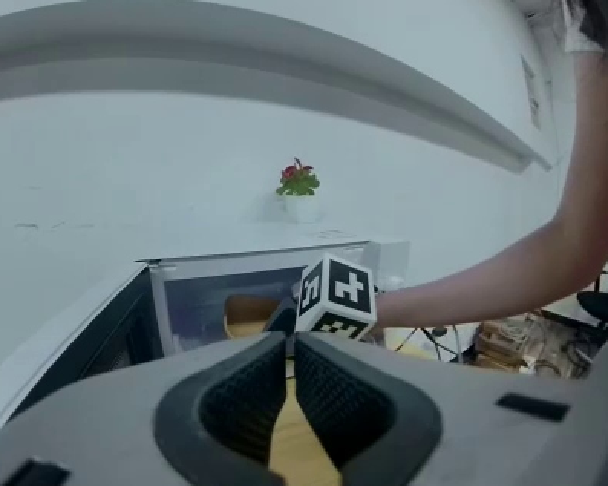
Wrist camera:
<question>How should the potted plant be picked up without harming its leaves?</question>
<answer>Grip it gently by the white pot and keep it upright.</answer>
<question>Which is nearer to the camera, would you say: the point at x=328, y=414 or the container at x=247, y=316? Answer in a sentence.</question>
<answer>Looking at the point at x=328, y=414 and the container at x=247, y=316, what sits nearer the lens is the point at x=328, y=414.</answer>
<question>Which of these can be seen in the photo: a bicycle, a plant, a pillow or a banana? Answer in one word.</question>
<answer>Plant</answer>
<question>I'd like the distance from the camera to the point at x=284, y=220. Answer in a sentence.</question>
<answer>Measured from the camera, the point at x=284, y=220 is 602 mm away.</answer>
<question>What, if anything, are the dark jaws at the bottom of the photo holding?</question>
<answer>The jaws don't appear to be holding anything.</answer>
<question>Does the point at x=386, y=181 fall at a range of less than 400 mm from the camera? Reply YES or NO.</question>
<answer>NO</answer>
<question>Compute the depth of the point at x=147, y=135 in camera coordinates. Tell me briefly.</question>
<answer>The point at x=147, y=135 sits 470 mm from the camera.</answer>
